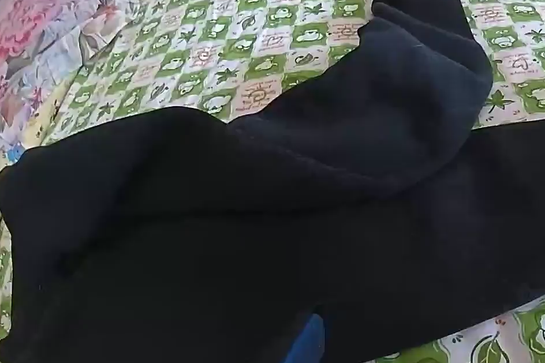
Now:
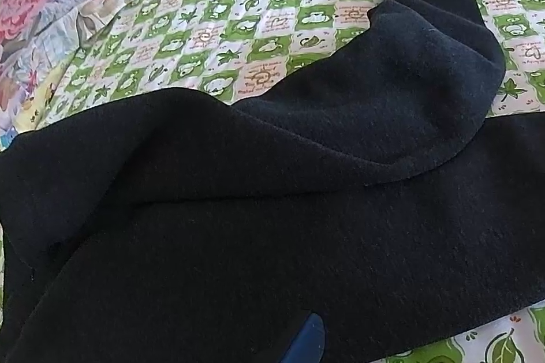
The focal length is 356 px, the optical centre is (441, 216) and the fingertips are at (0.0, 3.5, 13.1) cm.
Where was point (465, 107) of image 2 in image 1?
[449, 122]
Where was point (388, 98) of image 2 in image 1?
[377, 115]
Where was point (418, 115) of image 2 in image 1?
[405, 131]
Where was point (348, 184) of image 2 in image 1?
[339, 200]
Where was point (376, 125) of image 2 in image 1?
[365, 141]
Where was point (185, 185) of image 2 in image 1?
[187, 200]
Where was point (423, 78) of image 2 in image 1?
[409, 95]
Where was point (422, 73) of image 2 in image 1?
[408, 89]
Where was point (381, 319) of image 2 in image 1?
[370, 324]
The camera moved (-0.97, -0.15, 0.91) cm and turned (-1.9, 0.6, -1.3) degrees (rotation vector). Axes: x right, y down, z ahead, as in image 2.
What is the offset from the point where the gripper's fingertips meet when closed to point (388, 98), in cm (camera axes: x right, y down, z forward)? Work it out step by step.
Same point in image 1: (377, 115)
Lens distortion: small
Corrected for the turn = (377, 115) rotated by (1.9, -0.6, 1.3) degrees = (375, 100)
Disparity in x = 375 - 388 = -13 px
Pixels from centre = 375 - 441 = -66 px
Depth = (focal length * move right - pixels from centre * move ahead) / disparity = (356 * (-0.97) - (-66) * 0.91) / (-13) = (-345.32 - (-60.06)) / (-13) = -285.26 / (-13) = 21.9 cm
Right of the camera ~ -3.4 cm
Down from the camera ~ -7.6 cm
Offset = (right, down, depth) - fingertips = (-3.4, -7.6, 21.9) - (0.0, 3.5, 13.1) = (-3.4, -11.1, 8.8) cm
If I closed now, would that point be between the fingertips? no
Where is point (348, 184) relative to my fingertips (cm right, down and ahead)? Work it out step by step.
Same point in image 1: (339, 200)
Lens distortion: too large to triangulate
Depth by eye ~ 19.2 cm
Right of the camera = (x - centre x) * depth / focal length = (348 - 441) * 19.2 / 356 = -5.0 cm
Down from the camera = (y - centre y) * depth / focal length = (184 - 216) * 19.2 / 356 = -1.7 cm
Offset = (right, down, depth) - fingertips = (-5.0, -1.7, 19.2) - (0.0, 3.5, 13.1) = (-5.0, -5.2, 6.1) cm
If I closed now, would that point be between the fingertips? no
